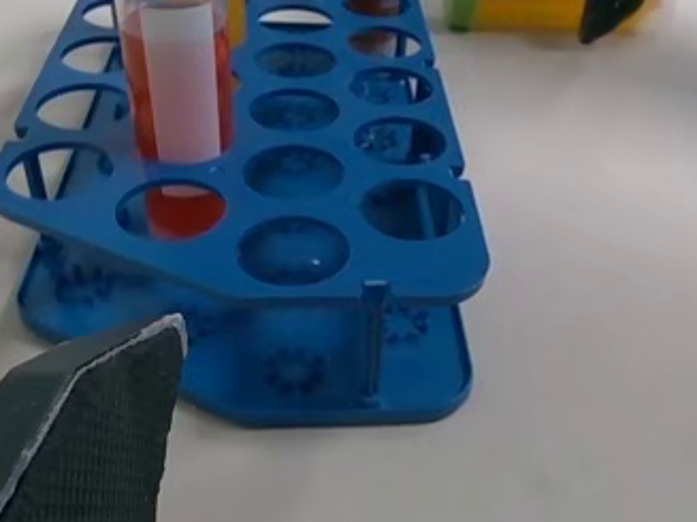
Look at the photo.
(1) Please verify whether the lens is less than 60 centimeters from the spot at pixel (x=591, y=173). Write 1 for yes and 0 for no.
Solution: 1
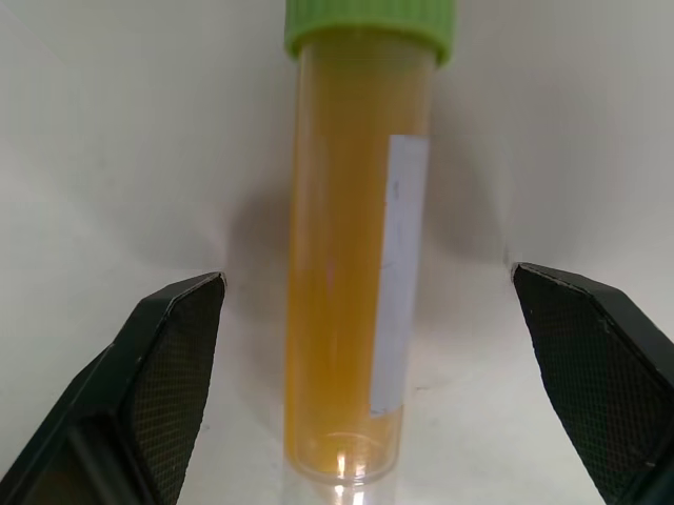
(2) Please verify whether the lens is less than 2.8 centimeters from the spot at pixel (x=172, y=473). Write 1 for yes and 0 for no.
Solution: 0
